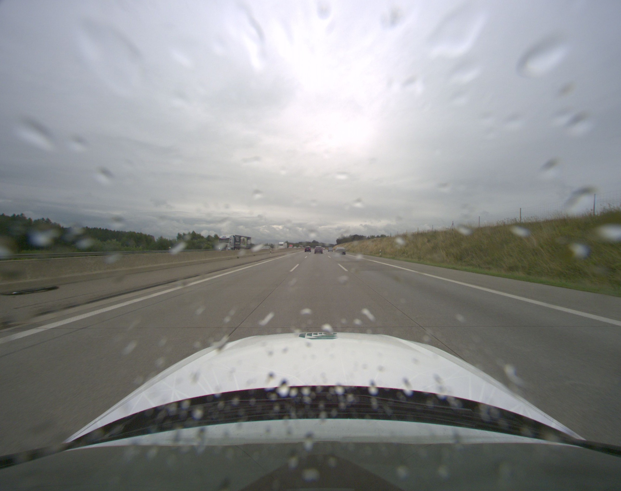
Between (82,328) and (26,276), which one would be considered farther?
(26,276)

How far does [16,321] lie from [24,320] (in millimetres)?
145

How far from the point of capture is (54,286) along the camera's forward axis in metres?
7.64

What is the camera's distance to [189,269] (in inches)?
563

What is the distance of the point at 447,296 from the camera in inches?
273

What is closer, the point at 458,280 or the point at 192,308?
the point at 192,308

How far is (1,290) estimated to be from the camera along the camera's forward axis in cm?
642

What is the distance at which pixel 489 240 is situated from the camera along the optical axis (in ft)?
64.5

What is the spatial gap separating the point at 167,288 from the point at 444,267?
16.0 m

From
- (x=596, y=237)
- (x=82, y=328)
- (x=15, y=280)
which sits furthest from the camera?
(x=596, y=237)

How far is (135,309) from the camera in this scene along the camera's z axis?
580 centimetres

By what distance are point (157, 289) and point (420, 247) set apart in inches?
1186

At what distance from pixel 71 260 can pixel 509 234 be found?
87.2 ft

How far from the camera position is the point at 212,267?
1626 centimetres

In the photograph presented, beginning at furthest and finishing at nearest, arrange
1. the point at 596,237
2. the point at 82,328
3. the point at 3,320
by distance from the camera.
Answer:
1. the point at 596,237
2. the point at 3,320
3. the point at 82,328

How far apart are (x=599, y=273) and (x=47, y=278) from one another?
21575mm

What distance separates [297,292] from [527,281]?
9.56 meters

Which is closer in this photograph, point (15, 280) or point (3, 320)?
point (3, 320)

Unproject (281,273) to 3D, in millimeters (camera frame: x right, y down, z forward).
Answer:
(-1867, 1653, 13111)

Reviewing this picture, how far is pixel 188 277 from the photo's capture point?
11956 millimetres

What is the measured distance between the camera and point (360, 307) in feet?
18.4

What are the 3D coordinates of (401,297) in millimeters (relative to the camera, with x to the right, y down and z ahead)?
(2563, 1538, 6848)

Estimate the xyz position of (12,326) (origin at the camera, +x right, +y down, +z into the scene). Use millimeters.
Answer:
(-5962, 1594, 4583)
